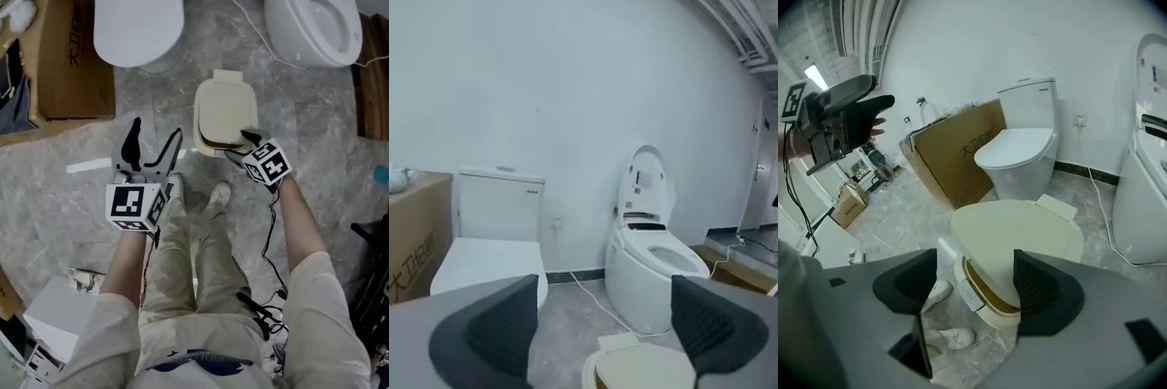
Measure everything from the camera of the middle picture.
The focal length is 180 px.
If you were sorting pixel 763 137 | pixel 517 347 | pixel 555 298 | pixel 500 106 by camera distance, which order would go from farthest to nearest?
pixel 763 137 > pixel 555 298 > pixel 500 106 > pixel 517 347

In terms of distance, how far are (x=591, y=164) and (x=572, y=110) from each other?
1.099 feet

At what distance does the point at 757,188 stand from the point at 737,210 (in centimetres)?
73.1

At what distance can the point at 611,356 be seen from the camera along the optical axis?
12.32 inches

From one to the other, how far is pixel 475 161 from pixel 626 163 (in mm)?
829

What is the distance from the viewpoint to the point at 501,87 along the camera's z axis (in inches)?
31.42

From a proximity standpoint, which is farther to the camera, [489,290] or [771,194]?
[771,194]

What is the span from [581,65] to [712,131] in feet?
4.358

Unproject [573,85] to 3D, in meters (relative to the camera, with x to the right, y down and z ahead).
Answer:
(-0.065, -0.613, 0.909)

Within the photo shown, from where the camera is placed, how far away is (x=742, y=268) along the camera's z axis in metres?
1.110

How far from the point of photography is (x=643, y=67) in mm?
1010

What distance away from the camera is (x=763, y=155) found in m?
1.907

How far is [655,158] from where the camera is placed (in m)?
1.120

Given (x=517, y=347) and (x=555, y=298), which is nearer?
(x=517, y=347)

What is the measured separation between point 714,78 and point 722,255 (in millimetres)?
1770

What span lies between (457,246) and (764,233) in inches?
151.56

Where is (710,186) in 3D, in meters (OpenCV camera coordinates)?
(1.257, -0.083, 1.497)

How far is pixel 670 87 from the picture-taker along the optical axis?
111.0cm

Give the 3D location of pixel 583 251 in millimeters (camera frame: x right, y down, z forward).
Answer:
(-4, 375, 1150)

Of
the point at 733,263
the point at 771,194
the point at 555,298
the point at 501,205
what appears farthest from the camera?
the point at 771,194

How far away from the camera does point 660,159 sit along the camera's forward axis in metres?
1.125

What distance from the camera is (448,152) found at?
2.574ft

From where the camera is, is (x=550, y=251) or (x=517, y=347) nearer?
(x=517, y=347)
